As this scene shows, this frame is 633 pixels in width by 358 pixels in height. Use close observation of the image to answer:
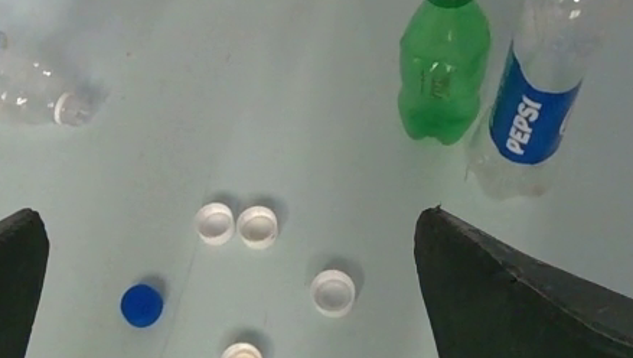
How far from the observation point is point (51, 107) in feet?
1.862

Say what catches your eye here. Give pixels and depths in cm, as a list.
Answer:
- blue-capped PEPSI bottle (552, 42): 33.8 cm

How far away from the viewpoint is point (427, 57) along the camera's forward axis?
1.395 feet

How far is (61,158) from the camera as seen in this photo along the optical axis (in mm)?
537

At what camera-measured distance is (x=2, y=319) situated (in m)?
0.116

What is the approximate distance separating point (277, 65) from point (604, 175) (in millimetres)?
279

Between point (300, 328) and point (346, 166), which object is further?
point (346, 166)

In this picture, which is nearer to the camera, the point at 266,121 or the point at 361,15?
the point at 266,121

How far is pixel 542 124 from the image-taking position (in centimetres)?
38.6

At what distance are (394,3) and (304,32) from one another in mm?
90

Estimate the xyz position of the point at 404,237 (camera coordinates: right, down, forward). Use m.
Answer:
(0.063, 0.042, 0.473)

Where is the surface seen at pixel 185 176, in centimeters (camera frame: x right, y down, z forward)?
(-11.1, -0.2, 51.7)

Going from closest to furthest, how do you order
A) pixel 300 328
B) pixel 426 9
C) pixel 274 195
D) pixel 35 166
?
pixel 426 9 → pixel 300 328 → pixel 274 195 → pixel 35 166

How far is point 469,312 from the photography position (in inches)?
4.69

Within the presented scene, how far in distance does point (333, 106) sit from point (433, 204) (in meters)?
0.123

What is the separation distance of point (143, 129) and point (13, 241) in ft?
1.442

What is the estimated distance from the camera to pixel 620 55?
1.779ft

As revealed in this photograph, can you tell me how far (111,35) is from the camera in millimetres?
613
